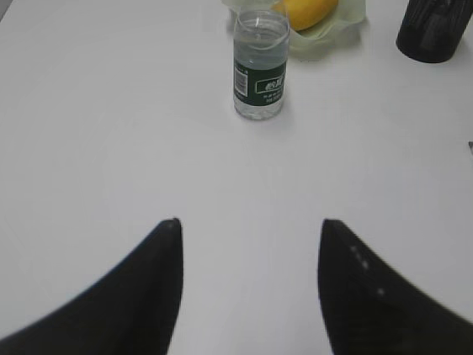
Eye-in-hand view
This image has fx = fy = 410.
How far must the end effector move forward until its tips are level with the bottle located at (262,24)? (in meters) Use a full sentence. The approach-axis offset between the TCP and the bottle located at (262,24) is 0.317 meters.
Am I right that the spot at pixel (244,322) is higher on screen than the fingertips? No.
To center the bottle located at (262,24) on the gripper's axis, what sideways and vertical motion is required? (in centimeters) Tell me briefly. Shift 1.6 centimeters to the right and 3.4 centimeters up.
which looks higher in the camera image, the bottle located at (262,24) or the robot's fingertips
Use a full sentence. In the camera image, the bottle located at (262,24) appears higher than the robot's fingertips.
